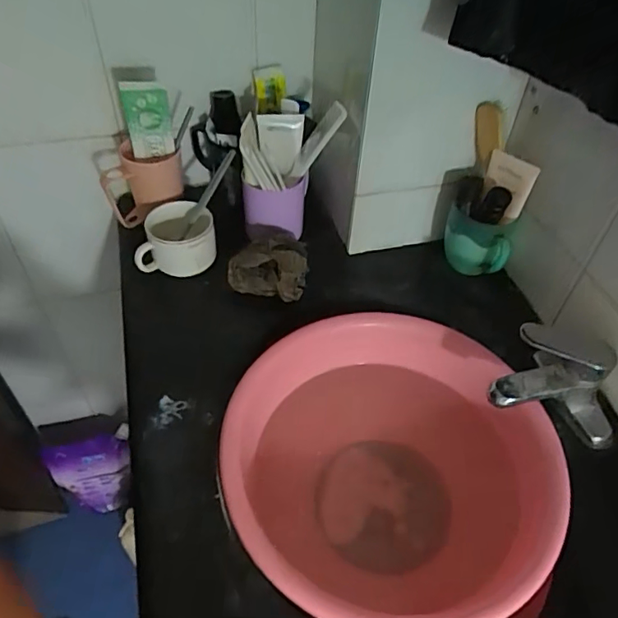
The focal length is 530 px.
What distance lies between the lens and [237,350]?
0.681 metres

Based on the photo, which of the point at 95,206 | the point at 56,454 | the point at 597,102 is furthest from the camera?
the point at 56,454

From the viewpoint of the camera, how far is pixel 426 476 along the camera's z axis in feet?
2.004

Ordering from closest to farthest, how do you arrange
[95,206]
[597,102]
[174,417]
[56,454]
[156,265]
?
[597,102] → [174,417] → [156,265] → [95,206] → [56,454]

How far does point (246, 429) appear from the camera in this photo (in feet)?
1.873

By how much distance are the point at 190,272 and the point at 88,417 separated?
0.671 m

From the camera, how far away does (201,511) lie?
497 mm

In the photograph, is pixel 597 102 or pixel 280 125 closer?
pixel 597 102

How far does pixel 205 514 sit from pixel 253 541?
5.3cm

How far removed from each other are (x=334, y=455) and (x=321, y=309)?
0.597 ft

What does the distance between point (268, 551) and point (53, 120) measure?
2.111ft

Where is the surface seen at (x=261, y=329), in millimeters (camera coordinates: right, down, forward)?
(-61, 27, 684)

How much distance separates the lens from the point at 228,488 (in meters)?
0.516

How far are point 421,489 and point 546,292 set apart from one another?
0.278 m

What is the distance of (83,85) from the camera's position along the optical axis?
2.339 ft

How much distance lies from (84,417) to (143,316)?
64.2 centimetres

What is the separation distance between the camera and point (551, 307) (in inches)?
24.80

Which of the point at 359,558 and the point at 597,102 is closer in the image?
the point at 597,102

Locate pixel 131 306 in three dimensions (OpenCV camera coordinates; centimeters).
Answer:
(-23.1, -0.4, 68.7)

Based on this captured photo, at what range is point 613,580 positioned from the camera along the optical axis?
489 mm

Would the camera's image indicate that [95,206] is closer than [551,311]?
No

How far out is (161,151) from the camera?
28.14 inches

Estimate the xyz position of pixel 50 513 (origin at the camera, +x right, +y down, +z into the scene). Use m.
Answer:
(-0.579, 0.457, 1.181)
